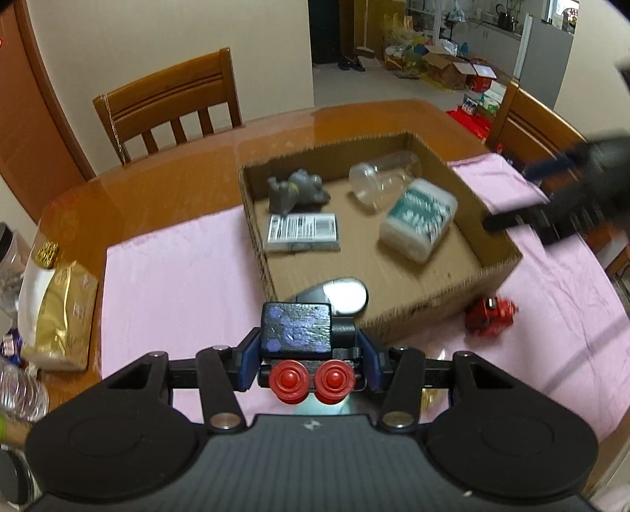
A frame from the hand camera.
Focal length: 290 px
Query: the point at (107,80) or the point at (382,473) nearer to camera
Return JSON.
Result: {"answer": "point at (382,473)"}
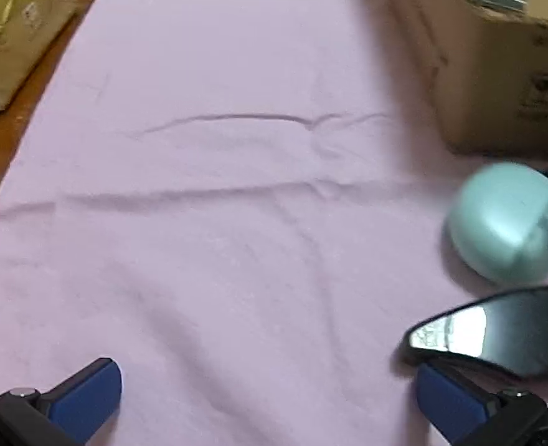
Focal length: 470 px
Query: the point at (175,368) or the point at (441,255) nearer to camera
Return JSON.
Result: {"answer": "point at (175,368)"}
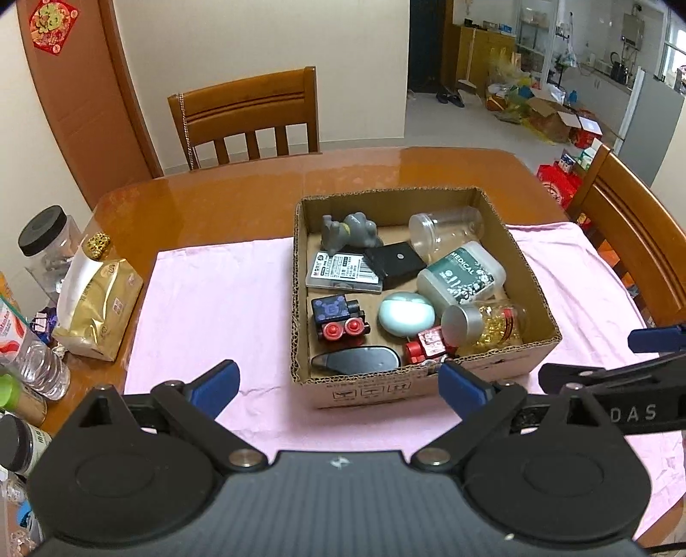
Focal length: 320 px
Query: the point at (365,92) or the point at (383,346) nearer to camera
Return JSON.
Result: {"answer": "point at (383,346)"}
